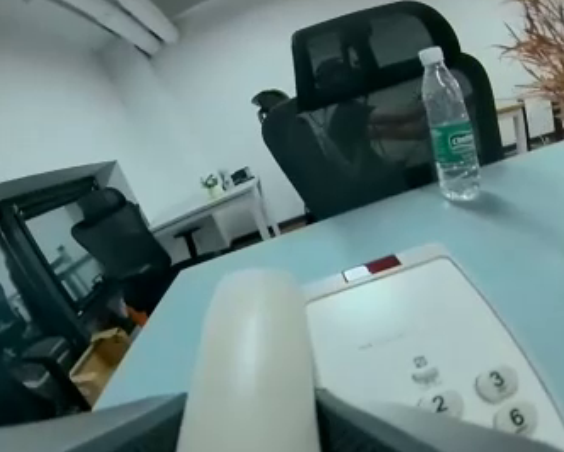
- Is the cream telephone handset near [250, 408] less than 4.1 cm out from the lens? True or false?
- false
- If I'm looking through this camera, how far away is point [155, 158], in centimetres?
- 262.3 cm from the camera.
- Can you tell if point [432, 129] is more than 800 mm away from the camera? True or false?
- false
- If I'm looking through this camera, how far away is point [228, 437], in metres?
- Estimated at 0.069 m.
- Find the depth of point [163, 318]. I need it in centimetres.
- Close to 34.8 cm.
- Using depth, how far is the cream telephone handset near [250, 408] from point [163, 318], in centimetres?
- About 32.8 cm apart.
